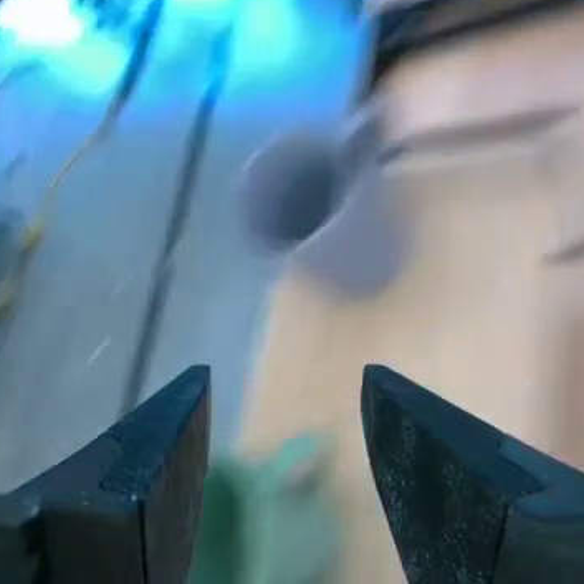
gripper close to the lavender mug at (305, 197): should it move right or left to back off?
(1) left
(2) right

1

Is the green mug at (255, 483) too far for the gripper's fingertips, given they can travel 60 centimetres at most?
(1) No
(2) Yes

1

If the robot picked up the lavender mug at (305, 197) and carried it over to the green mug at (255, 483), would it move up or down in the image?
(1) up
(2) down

2

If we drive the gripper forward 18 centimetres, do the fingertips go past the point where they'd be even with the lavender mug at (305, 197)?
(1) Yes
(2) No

2

